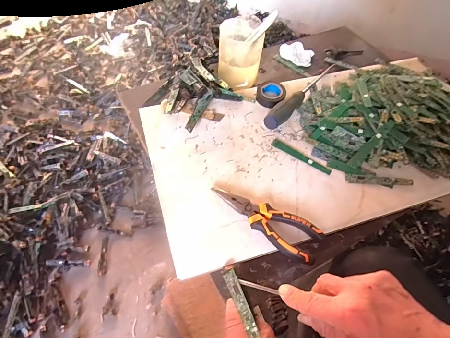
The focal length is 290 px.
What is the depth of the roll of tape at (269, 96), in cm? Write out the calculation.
Edges: (256, 94), (286, 94)
Actual size across the view ~ 5.4 cm
Size in pixels = 286 - 256 = 30 px
Depth = focal length * actual size / size in pixels = 290 * 5.4 / 30 = 52.2 cm
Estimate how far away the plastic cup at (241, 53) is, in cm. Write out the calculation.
Edges: (243, 15), (240, 89)
Actual size across the view ~ 13.3 cm
Size in pixels = sqrt((243 - 240)**2 + (89 - 15)**2) = 74 px
Depth = focal length * actual size / size in pixels = 290 * 13.3 / 74 = 52.1 cm
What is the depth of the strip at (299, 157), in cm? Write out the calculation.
Edges: (272, 141), (331, 172)
Actual size across the view ~ 10.5 cm
Size in pixels = sqrt((331 - 272)**2 + (172 - 141)**2) = 67 px
Depth = focal length * actual size / size in pixels = 290 * 10.5 / 67 = 45.4 cm
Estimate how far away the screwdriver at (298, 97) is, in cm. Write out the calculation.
Edges: (268, 129), (333, 64)
Actual size across the view ~ 16.7 cm
Size in pixels = sqrt((333 - 268)**2 + (129 - 64)**2) = 92 px
Depth = focal length * actual size / size in pixels = 290 * 16.7 / 92 = 52.6 cm
